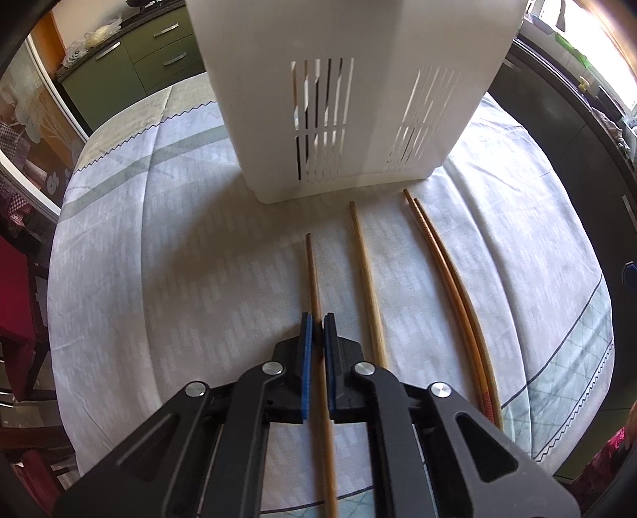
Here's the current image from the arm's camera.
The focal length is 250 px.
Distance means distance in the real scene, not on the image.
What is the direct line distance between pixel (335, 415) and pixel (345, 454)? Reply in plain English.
Somewhere around 2.8 inches.
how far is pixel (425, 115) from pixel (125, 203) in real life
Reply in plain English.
About 8.8 inches.
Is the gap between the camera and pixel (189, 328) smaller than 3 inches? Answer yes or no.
no
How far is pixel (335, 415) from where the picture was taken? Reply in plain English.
About 2.6 inches from the camera.
